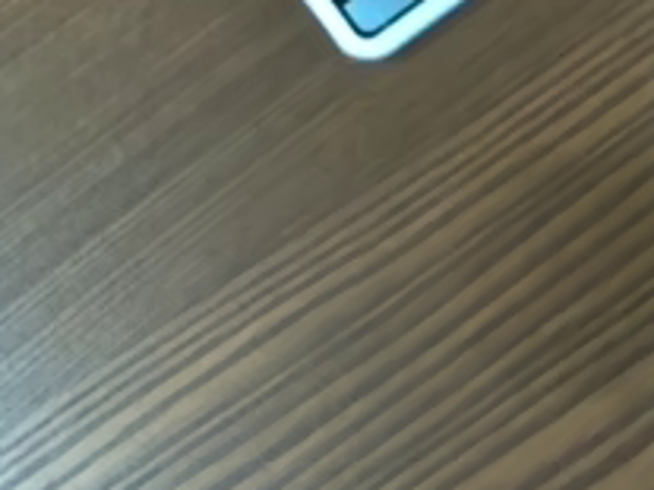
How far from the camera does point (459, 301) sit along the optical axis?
333 mm

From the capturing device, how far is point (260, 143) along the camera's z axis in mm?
336

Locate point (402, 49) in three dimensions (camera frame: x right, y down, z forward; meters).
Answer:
(0.025, -0.065, 0.336)

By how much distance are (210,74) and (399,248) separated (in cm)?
8.5

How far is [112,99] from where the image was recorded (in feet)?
1.11

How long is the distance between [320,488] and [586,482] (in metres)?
0.08

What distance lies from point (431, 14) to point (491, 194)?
62 millimetres

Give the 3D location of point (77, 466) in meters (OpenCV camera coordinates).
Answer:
(-0.078, 0.068, 0.333)

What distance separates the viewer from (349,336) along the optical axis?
33.3 centimetres

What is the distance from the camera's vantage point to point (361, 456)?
0.33 metres

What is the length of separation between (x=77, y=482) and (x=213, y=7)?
157 mm

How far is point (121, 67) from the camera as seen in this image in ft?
1.11

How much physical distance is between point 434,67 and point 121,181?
0.11 meters

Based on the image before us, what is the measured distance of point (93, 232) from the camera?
0.34 m

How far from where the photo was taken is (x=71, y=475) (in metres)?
0.33

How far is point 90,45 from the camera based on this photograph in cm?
33.9

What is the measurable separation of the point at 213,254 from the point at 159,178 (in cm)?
3.0

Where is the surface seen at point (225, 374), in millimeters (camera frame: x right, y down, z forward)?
(-32, 40, 334)
